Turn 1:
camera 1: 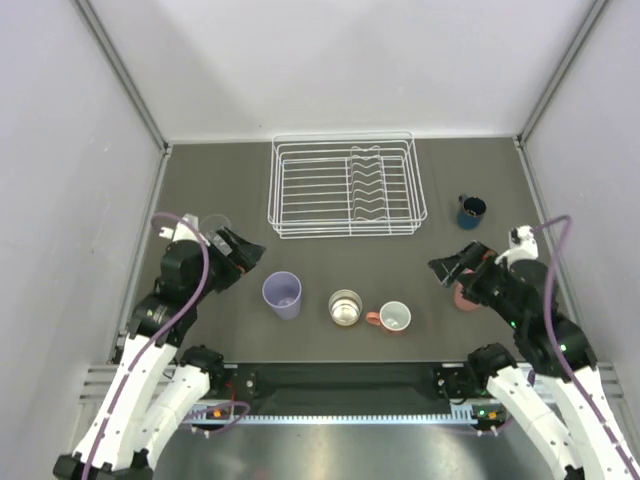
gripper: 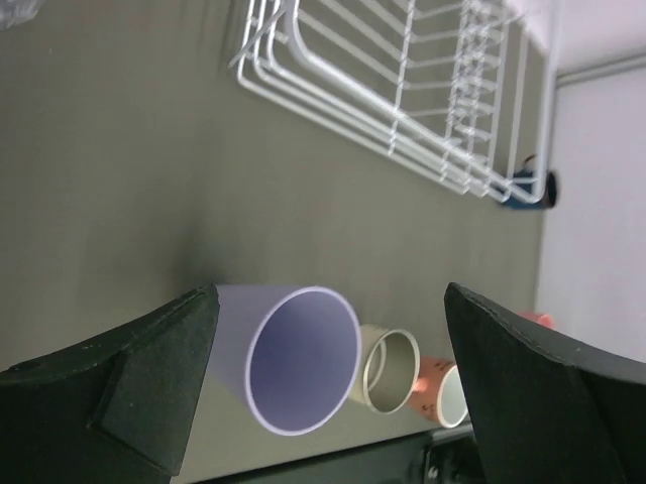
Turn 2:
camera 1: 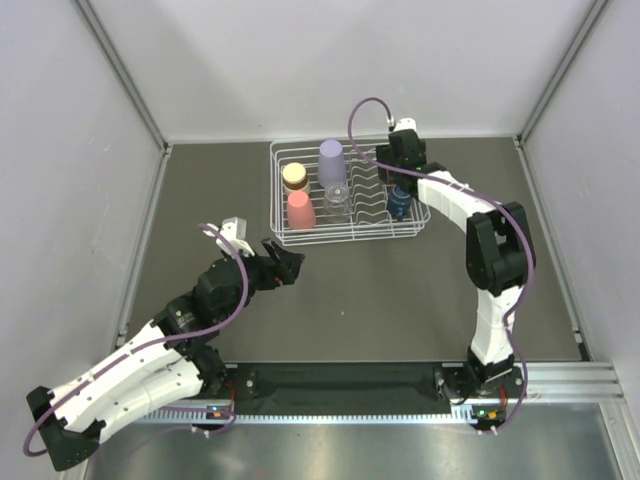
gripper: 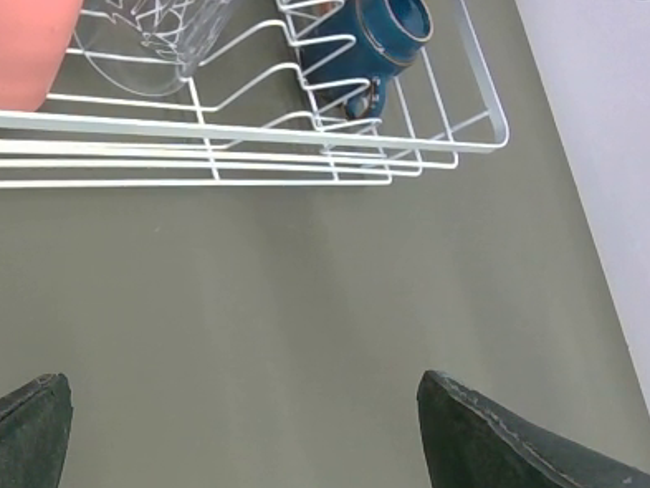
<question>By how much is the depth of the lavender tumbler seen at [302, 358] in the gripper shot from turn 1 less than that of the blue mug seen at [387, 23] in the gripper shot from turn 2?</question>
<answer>14.0 centimeters.</answer>
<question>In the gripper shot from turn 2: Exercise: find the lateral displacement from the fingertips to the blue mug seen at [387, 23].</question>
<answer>9.5 centimeters right.</answer>
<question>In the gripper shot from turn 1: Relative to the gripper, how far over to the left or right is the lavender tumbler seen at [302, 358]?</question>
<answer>2.0 centimeters left.</answer>
